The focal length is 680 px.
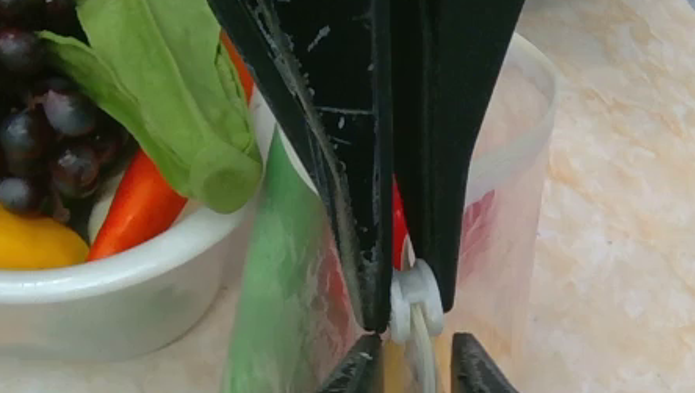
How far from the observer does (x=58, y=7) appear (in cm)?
32.0

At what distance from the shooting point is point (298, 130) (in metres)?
0.138

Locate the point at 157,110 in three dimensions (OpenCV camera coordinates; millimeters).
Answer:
(-68, -31, 260)

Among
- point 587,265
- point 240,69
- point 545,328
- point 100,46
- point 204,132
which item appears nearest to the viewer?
point 204,132

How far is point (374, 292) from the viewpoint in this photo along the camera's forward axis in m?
0.126

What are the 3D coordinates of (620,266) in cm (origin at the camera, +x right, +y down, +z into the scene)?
(19.3, 4.9, 45.6)

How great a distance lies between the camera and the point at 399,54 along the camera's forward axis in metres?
0.103

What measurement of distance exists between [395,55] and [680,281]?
1.406 feet

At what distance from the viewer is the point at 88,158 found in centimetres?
32.3

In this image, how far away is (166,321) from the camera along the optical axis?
1.156ft

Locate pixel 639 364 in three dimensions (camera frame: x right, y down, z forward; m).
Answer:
(0.191, 0.109, 0.417)

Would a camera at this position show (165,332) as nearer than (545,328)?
Yes

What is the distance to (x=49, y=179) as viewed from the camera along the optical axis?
34.0 cm

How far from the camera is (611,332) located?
42.7 centimetres

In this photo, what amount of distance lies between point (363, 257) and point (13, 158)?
24.4 cm

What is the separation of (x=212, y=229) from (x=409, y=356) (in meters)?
0.150

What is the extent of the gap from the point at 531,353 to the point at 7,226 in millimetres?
296

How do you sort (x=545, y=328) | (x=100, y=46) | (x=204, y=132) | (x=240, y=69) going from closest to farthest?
(x=204, y=132), (x=100, y=46), (x=240, y=69), (x=545, y=328)

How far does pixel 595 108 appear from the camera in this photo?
536mm

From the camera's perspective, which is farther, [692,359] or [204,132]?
[692,359]

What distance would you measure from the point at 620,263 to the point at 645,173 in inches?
3.56

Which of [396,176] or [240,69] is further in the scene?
[240,69]

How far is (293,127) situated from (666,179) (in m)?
0.450
